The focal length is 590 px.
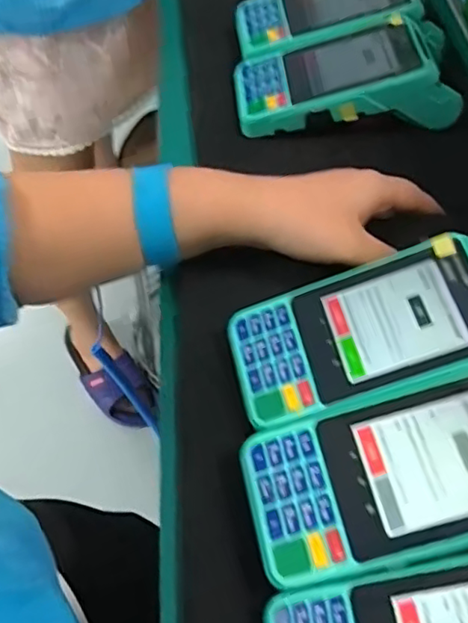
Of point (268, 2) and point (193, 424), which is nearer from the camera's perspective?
point (193, 424)

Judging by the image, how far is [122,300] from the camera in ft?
4.442

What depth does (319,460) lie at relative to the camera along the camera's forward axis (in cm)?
29.7

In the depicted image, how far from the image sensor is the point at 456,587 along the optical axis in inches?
10.38

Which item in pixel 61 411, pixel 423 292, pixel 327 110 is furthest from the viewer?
pixel 61 411

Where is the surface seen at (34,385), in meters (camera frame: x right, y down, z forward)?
(-0.381, 0.141, 1.151)

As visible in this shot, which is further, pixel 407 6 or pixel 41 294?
pixel 407 6

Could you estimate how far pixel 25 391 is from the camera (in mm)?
1153

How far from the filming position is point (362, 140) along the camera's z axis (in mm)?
466

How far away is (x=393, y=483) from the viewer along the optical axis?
0.286 metres

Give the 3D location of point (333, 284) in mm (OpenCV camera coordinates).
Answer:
(57, -16, 343)

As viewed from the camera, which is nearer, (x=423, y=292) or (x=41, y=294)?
(x=423, y=292)

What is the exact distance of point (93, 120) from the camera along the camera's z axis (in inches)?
30.13

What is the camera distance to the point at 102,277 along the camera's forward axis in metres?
0.370

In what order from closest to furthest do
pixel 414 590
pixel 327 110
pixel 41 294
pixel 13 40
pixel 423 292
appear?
pixel 414 590 → pixel 423 292 → pixel 41 294 → pixel 327 110 → pixel 13 40

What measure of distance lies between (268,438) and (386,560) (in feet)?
0.253

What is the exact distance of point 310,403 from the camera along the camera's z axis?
0.318m

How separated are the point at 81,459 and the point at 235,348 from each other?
2.908ft

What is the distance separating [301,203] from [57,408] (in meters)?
0.925

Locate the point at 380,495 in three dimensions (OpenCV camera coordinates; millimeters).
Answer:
(69, 86, 285)

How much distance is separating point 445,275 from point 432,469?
104 mm

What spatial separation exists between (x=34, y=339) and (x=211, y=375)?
0.875 metres

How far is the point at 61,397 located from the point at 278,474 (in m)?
0.935
